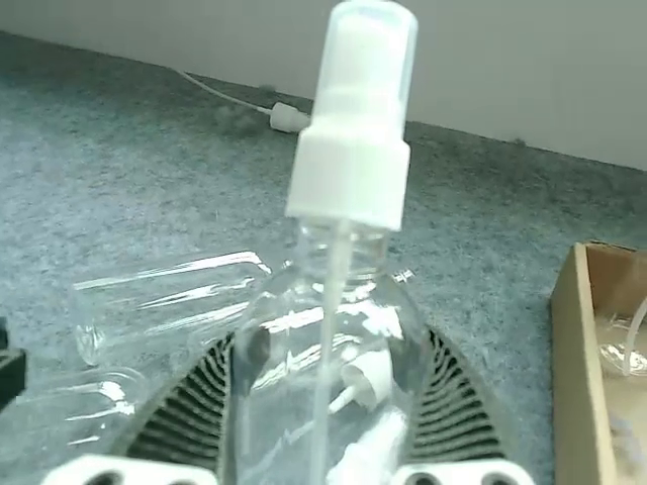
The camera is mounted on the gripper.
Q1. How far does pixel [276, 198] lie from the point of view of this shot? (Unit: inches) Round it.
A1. About 13 in.

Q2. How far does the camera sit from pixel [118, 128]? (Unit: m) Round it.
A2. About 0.38 m.

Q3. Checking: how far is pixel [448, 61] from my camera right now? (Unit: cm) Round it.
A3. About 39 cm.

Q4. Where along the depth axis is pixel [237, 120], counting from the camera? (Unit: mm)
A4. About 405 mm.

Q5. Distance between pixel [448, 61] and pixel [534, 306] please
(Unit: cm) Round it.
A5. About 23 cm.

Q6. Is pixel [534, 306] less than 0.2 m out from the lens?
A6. No.

